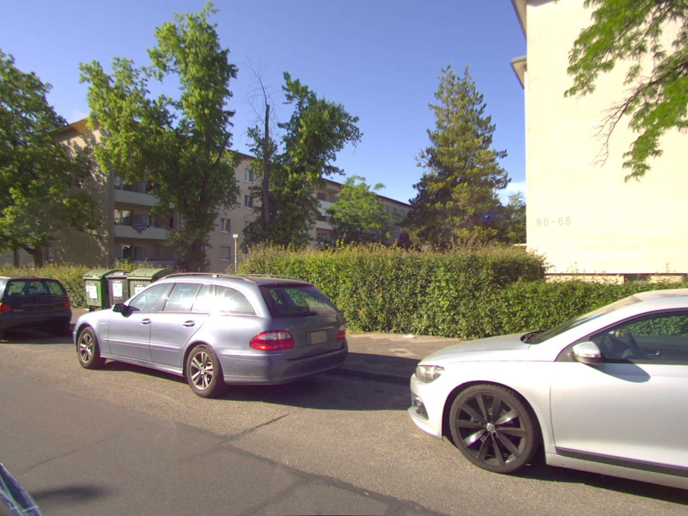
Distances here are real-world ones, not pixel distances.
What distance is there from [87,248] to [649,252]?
121 feet

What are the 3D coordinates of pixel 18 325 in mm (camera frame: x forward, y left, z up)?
(9397, 7229, -1452)

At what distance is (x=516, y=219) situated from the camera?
31.6 meters

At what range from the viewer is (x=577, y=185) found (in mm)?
16247

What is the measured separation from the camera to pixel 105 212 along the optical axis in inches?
1299

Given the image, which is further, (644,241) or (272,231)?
(272,231)

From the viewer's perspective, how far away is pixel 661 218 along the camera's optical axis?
587 inches

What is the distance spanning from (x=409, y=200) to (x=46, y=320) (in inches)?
964

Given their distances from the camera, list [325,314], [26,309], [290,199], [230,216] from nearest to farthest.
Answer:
[325,314] < [26,309] < [290,199] < [230,216]

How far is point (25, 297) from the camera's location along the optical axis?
9.67 meters

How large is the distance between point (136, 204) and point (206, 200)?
978 cm

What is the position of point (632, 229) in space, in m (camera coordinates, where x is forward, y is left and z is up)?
(15.33, -10.17, 0.97)

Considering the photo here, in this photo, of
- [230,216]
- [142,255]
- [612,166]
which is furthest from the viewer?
[230,216]

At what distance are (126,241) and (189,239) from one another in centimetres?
1157

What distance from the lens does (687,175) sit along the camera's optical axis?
47.7 feet

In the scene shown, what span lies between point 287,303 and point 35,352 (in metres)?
6.44

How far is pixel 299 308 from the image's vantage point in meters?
5.19

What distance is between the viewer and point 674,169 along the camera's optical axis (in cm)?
1474

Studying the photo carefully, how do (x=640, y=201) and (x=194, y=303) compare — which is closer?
(x=194, y=303)

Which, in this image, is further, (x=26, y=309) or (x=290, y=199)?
(x=290, y=199)

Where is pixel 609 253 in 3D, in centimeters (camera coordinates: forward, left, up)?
(1568, -960, 18)

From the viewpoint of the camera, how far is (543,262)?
11.9 m

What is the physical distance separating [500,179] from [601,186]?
38.0 feet
